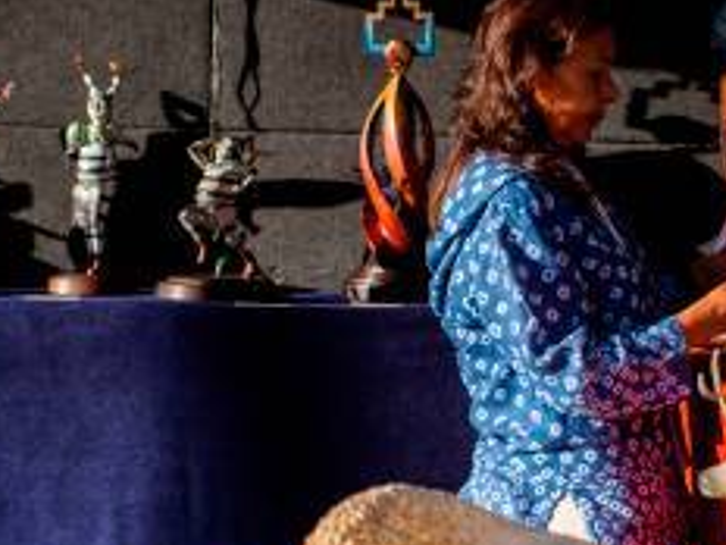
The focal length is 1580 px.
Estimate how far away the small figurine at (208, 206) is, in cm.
330.7
